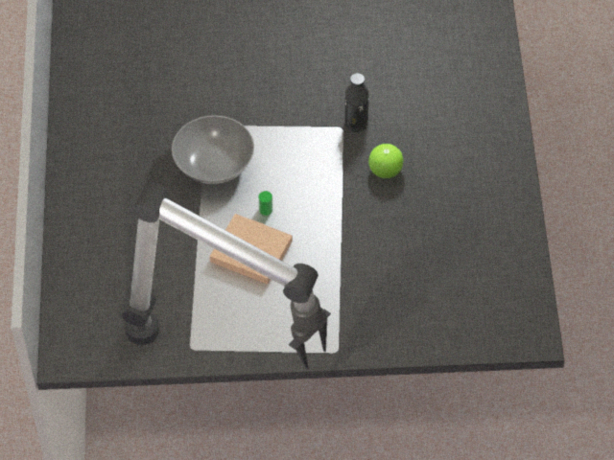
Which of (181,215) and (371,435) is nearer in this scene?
(181,215)

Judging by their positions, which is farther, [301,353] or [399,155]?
[399,155]

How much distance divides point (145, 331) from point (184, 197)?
1.246 feet

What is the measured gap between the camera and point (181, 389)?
508.2cm

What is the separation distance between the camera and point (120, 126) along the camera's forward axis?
14.457ft

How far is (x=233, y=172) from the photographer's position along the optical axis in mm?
4312

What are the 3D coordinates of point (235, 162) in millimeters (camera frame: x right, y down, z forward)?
(-161, -153, 4336)

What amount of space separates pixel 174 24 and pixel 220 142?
15.08 inches

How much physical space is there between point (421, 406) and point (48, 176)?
4.208 ft

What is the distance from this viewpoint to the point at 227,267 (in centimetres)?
417.2

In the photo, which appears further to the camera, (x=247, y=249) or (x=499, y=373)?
(x=499, y=373)

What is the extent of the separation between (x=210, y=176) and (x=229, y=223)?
5.99 inches

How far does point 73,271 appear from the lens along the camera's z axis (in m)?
4.176

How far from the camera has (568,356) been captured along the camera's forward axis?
5134mm

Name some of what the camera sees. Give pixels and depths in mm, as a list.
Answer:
- bottle [357, 104]: 4311 mm
- bowl [213, 149]: 4360 mm

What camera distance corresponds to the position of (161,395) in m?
5.073

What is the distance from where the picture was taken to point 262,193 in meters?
4.232

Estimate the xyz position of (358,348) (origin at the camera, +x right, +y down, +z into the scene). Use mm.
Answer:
(108, 250, 4059)
